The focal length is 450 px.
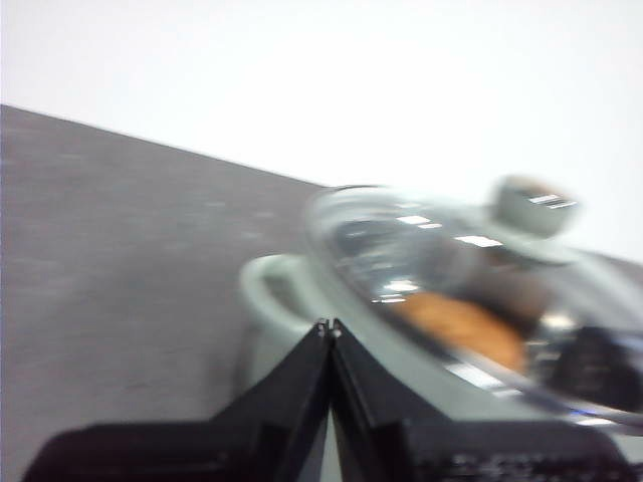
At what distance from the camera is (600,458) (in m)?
0.052

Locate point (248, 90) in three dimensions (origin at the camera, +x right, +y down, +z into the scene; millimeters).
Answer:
(-127, -239, 725)

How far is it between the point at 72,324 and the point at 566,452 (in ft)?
1.128

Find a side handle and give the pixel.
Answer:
[272,291]

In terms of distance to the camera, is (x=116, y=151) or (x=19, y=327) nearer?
(x=19, y=327)

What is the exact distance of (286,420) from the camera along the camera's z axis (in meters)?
0.078

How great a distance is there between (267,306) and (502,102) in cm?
70.5

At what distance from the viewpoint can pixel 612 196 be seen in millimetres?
892

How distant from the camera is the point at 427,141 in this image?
80.1 cm

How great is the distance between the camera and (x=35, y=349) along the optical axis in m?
0.294

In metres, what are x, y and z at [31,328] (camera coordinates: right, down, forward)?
(-0.200, 0.059, 0.309)

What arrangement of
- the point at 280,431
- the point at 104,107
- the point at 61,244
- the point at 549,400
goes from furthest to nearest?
the point at 104,107, the point at 61,244, the point at 549,400, the point at 280,431

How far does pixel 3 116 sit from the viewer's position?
62.3 cm

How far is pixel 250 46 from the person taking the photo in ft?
2.274

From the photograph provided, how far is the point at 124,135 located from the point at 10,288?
43.0 centimetres

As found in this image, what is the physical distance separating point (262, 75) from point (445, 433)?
72.9 cm

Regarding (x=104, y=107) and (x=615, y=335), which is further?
(x=104, y=107)

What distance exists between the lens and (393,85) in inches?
29.35
